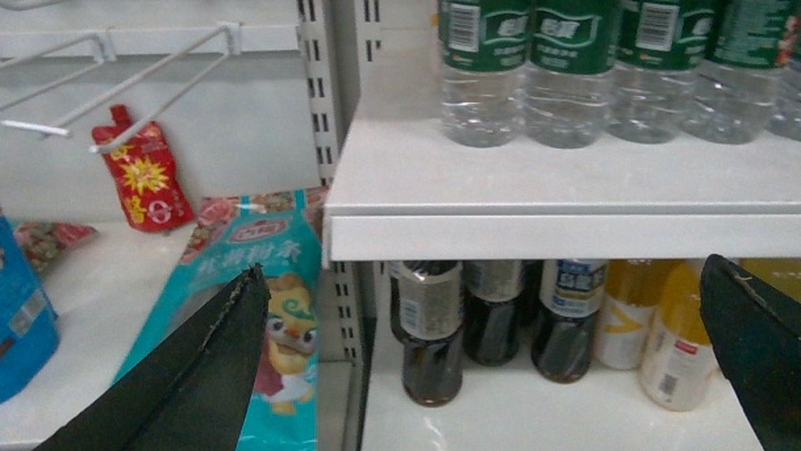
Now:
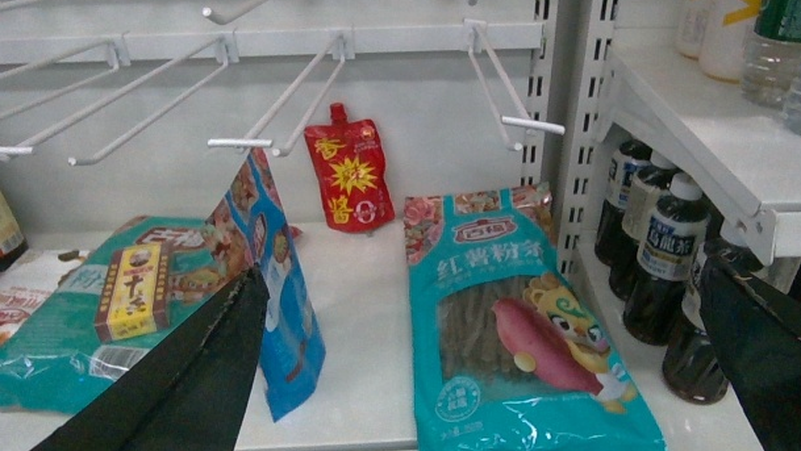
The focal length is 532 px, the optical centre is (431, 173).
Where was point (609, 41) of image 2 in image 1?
[379, 43]
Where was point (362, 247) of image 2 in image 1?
[153, 246]
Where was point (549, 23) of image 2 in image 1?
[316, 24]
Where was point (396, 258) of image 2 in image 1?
[180, 257]
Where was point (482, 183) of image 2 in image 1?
[280, 184]
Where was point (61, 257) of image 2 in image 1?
out of view
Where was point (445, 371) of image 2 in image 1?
hidden
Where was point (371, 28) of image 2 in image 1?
[129, 30]
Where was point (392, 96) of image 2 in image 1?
[173, 97]
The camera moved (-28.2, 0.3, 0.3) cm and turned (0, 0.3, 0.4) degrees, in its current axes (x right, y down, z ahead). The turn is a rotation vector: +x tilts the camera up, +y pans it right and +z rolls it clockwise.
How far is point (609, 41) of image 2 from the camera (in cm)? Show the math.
Same point in image 1: (379, 43)
Lens distortion: small
With the camera's turn undone = (379, 43) rotated by (0, -0.3, -0.4) degrees = (375, 43)
Shift in x = 375 - 609 = -234 px
Pixels from centre = 375 - 431 = -56 px
Depth = (focal length * move right - pixels from centre * move ahead) / shift = (532 * (-28.2) - (-56) * 0.3) / (-234) = (-15002.4 - (-16.8)) / (-234) = -14985.6 / (-234) = 64.0 cm
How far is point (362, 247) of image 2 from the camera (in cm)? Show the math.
Same point in image 1: (153, 246)
Lens distortion: small
With the camera's turn undone = (153, 246) rotated by (0, -0.3, -0.4) degrees = (150, 248)
Shift in x = 150 - 362 = -212 px
Pixels from centre = 150 - 431 = -281 px
Depth = (focal length * move right - pixels from centre * move ahead) / shift = (532 * (-28.2) - (-281) * 0.3) / (-212) = (-15002.4 - (-84.3)) / (-212) = -14918.1 / (-212) = 70.4 cm
